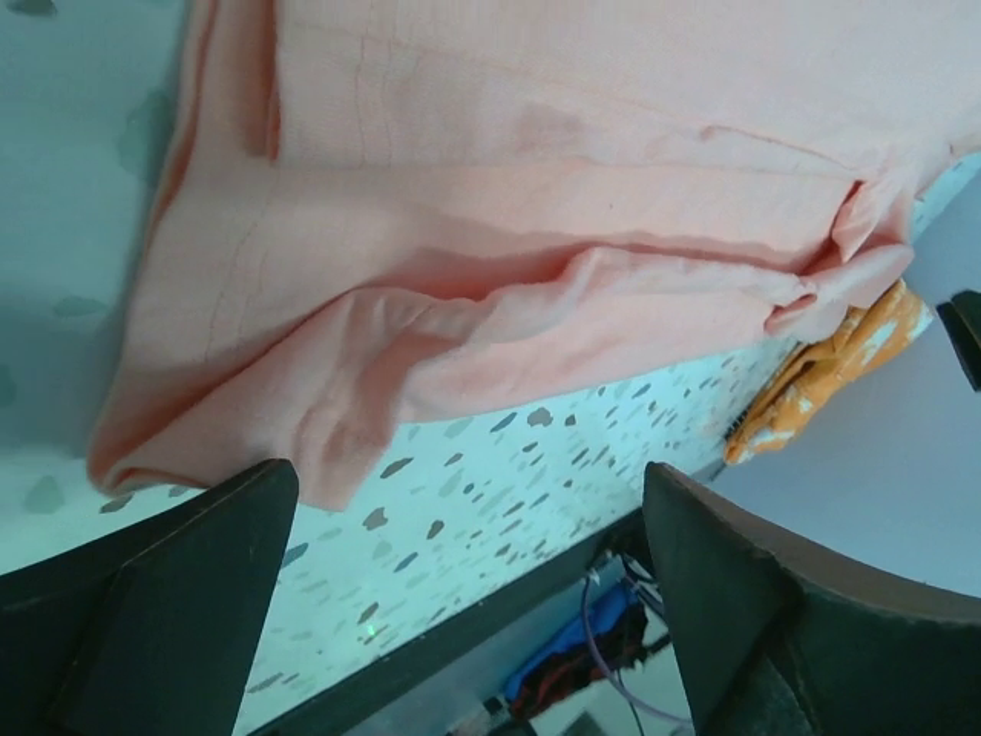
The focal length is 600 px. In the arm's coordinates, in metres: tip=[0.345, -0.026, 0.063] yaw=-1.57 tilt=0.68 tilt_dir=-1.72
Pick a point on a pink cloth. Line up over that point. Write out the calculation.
Pink cloth: at (437, 207)
Where the gripper would land: (389, 380)
Gap right in the picture ≈ 0.029 m
Gap up in the picture ≈ 0.035 m
Picture right, in the arm's axes = (cos(yaw), sin(yaw)) = (cos(-1.57), sin(-1.57)) = (0.001, -1.000)
Picture up, in the arm's axes = (-sin(yaw), cos(yaw)) = (1.000, 0.001)
Move = gap right × picture right + gap up × picture up = 0.029 × (0.001, -1.000) + 0.035 × (1.000, 0.001) = (0.035, -0.029) m
New position = tip + move = (0.345, -0.026) + (0.035, -0.029) = (0.380, -0.055) m
Distance to move = √(0.035² + (-0.029)²) = 0.045 m
Already lined up (within 0.02 m)? 0.045 ≥ 0.02, so no
